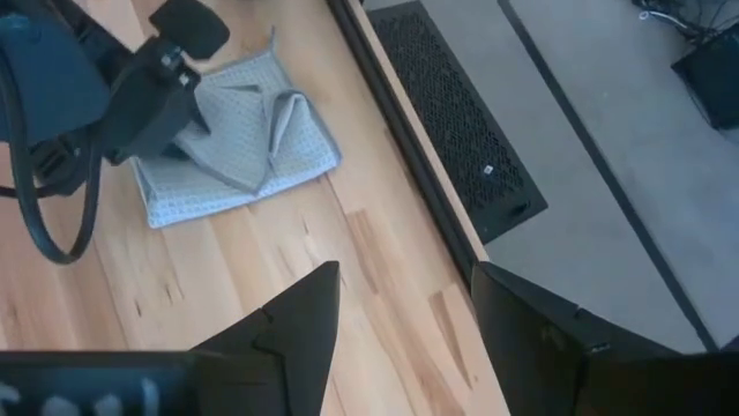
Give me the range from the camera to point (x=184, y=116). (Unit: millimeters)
274 millimeters

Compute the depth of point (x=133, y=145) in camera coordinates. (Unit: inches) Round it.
10 inches

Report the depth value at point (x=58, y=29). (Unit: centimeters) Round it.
17 centimeters

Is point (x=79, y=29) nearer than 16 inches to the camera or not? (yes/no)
yes

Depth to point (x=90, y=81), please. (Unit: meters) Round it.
0.19 meters

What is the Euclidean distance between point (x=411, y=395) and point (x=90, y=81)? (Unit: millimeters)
359 millimeters

